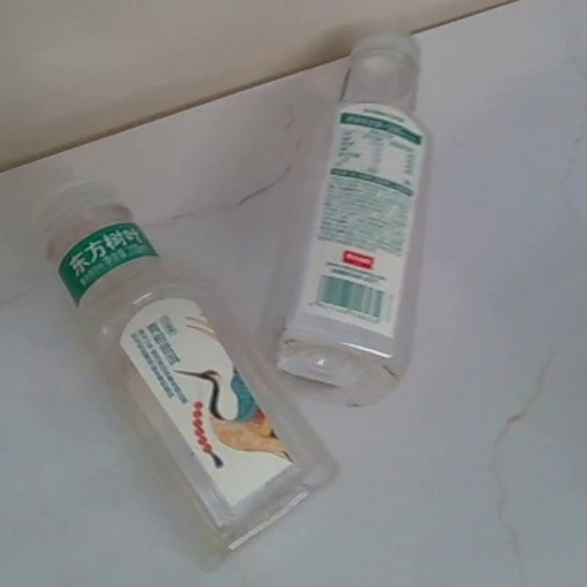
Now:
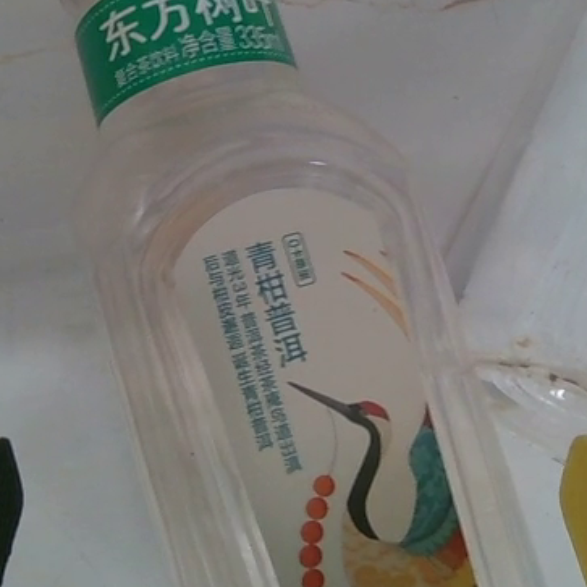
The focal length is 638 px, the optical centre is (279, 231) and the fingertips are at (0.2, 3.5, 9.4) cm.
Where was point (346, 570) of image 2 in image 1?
[215, 433]
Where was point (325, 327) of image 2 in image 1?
[184, 347]
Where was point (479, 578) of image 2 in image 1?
[272, 425]
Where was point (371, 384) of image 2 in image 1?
[208, 363]
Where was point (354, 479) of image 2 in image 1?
[210, 399]
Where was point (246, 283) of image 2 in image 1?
[149, 339]
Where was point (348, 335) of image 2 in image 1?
[194, 348]
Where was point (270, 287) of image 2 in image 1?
[159, 338]
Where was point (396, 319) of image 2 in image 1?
[213, 337]
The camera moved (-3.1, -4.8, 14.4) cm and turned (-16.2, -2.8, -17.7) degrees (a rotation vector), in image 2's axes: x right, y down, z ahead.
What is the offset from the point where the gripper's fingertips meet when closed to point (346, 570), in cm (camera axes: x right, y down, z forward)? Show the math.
Same point in image 1: (215, 433)
Lens distortion: small
Corrected for the turn = (215, 433) rotated by (16.2, 2.8, 17.7) degrees = (220, 226)
Shift in y = 226 − 570 = -344 px
Pixels from centre = 226 − 231 = -5 px
Depth = (focal length × move down − pixels from centre × move ahead) ÷ shift = (638 × (-4.8) − (-5) × 14.4) ÷ (-344) = (-3062.4 − (-72)) ÷ (-344) = -2990.4 ÷ (-344) = 8.7 cm
Right of the camera = (x − centre x) × depth ÷ focal length = (346 − 279) × 8.7 ÷ 638 = 0.9 cm
Down from the camera = (y − centre y) × depth ÷ focal length = (570 − 231) × 8.7 ÷ 638 = 4.6 cm
From the fingertips = (right, down, depth) − fingertips = (0.9, 4.6, 8.7) − (0.2, 3.5, 9.4) = (0.7, 1.1, -0.7) cm
Would closing now pinch that exact spot? yes
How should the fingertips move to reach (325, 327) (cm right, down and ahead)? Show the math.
Same point in image 1: (184, 347)
Lens distortion: small
Corrected for the turn = (184, 347) rotated by (16.2, 2.8, 17.7) degrees = (213, 139)
Shift in y = 139 − 327 = -188 px
Pixels from centre = 139 − 231 = -92 px
Depth = (focal length × move down − pixels from centre × move ahead) ÷ shift = (638 × (-4.8) − (-92) × 14.4) ÷ (-188) = (-3062.4 − (-1324.8)) ÷ (-188) = -1737.6 ÷ (-188) = 9.2 cm
Right of the camera = (x − centre x) × depth ÷ focal length = (325 − 279) × 9.2 ÷ 638 = 0.7 cm
Down from the camera = (y − centre y) × depth ÷ focal length = (327 − 231) × 9.2 ÷ 638 = 1.4 cm
From the fingertips = (right, down, depth) − fingertips = (0.7, 1.4, 9.2) − (0.2, 3.5, 9.4) = (0.5, -2.1, -0.2) cm
Would closing now pinch that exact spot? no
